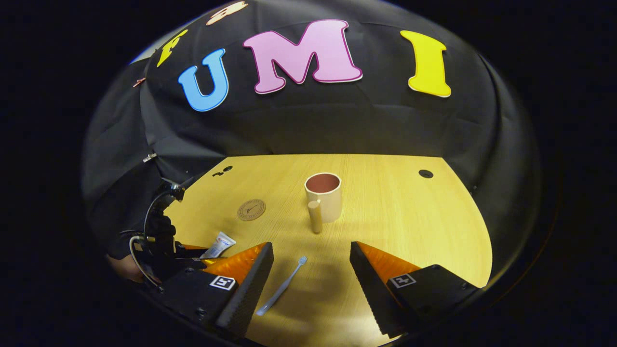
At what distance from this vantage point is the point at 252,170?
0.619 m

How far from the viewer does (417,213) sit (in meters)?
0.289

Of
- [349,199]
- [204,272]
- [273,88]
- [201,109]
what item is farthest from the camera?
[201,109]

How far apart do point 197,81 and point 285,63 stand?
40.8cm

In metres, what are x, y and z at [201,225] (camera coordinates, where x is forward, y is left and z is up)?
(0.372, 0.328, -0.166)

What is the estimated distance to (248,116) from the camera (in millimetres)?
534

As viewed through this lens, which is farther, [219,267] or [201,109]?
[201,109]

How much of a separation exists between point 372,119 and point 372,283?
20.08 inches

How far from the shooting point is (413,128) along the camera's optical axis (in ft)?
1.393

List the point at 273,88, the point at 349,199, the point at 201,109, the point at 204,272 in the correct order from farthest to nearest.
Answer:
the point at 201,109 > the point at 273,88 > the point at 349,199 > the point at 204,272

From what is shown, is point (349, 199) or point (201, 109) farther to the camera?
point (201, 109)

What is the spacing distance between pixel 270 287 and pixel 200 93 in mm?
786

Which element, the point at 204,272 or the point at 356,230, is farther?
the point at 356,230

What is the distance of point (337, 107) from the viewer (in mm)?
446

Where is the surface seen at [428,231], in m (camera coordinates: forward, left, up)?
(0.240, -0.258, -0.131)

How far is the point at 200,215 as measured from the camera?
16.29 inches

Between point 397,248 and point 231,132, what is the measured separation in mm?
755

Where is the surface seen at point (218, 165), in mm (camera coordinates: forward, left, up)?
(760, 501, 79)

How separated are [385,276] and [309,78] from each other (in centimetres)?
52.2

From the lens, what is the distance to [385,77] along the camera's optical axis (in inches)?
12.79

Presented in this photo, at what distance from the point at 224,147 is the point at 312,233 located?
0.667 m

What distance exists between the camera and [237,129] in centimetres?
59.7

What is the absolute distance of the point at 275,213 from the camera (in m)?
0.388
